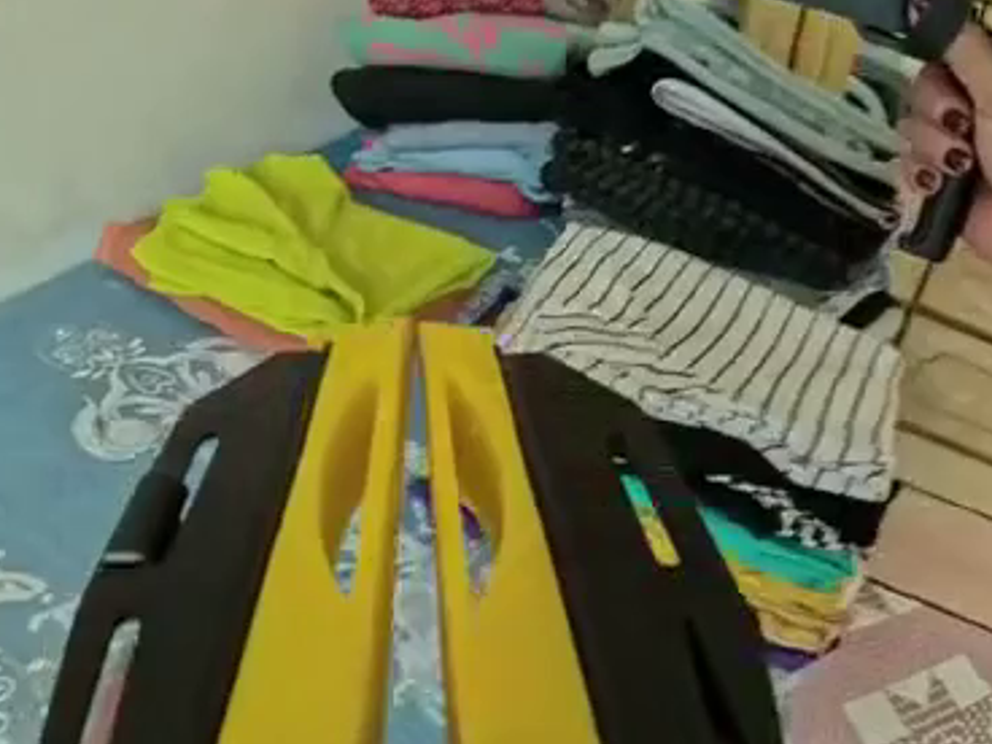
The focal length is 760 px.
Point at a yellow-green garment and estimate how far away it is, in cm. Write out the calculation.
Location: (281, 241)
Opposite edges: (173, 202), (452, 295)
Span in the image = √((452 - 173)² + (295 - 202)²) = 294 px
Physical span ≈ 39.5 cm
Distance from the camera = focal length × physical span / span in the image = 760 × 39.5 / 294 = 102.1 cm
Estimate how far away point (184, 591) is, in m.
0.078
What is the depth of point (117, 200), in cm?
111.7
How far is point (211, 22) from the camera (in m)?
1.136
